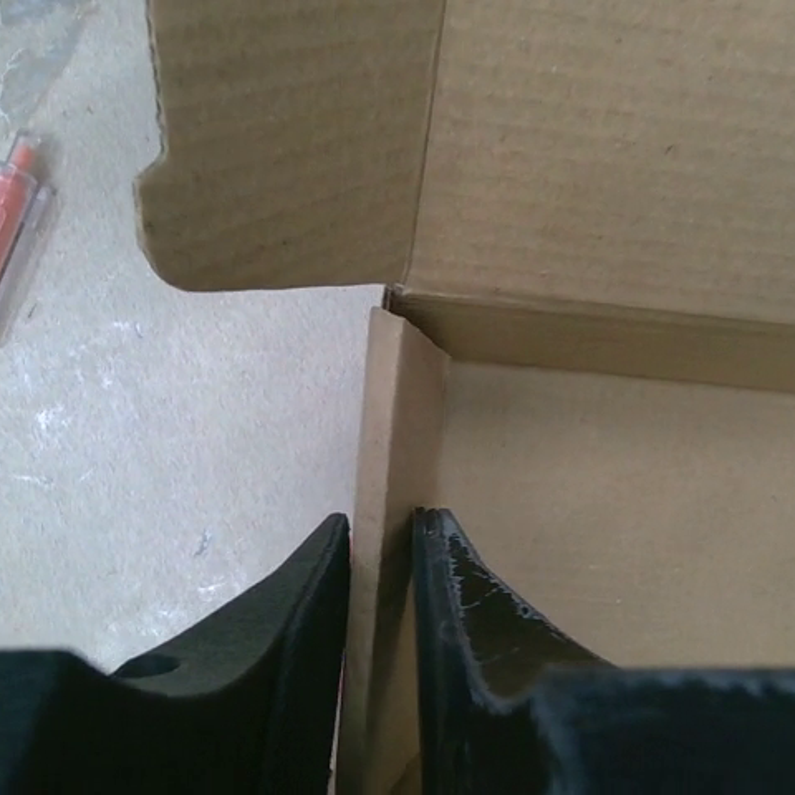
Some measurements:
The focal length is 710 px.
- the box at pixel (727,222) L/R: Right
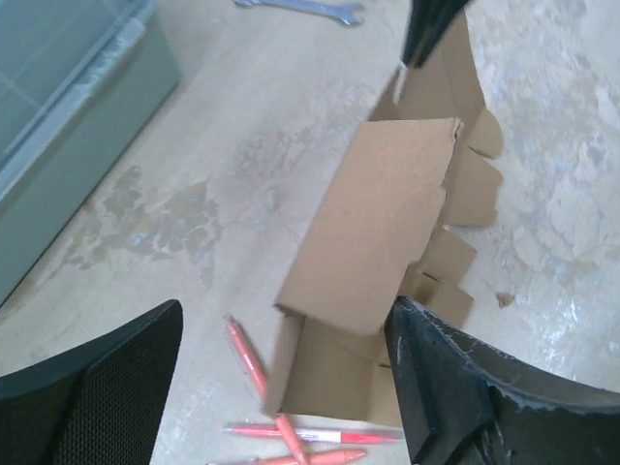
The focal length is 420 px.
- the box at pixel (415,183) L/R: Right
